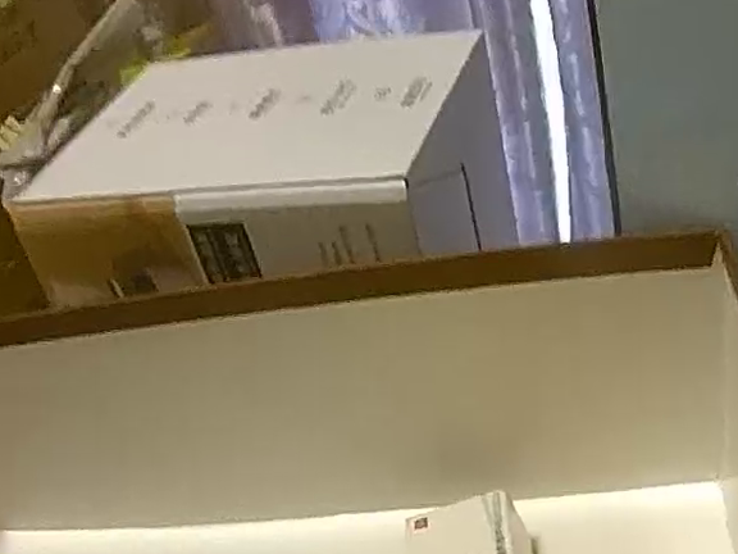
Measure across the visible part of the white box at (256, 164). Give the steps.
Actual span ≈ 21.0 cm
Endpoints: (16, 197), (499, 131)
Span in pixels = √((499 - 16)² + (197 - 131)²) = 487 px
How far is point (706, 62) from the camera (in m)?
0.258
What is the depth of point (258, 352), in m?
0.335
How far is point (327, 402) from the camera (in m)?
0.348
